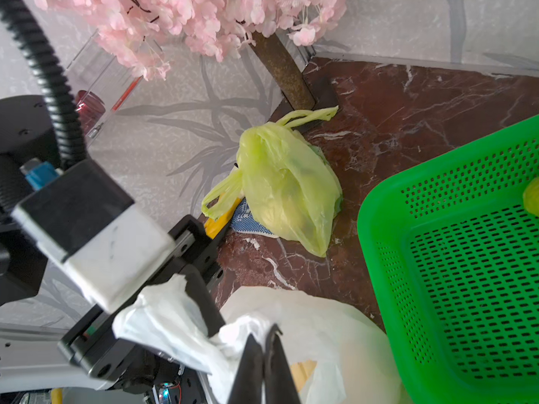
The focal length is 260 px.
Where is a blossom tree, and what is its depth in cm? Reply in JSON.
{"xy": [220, 8], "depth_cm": 38.5}
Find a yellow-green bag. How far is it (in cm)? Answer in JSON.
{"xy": [286, 178], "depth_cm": 42.4}
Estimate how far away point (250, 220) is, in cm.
58.9
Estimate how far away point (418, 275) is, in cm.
36.3
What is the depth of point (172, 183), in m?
0.716
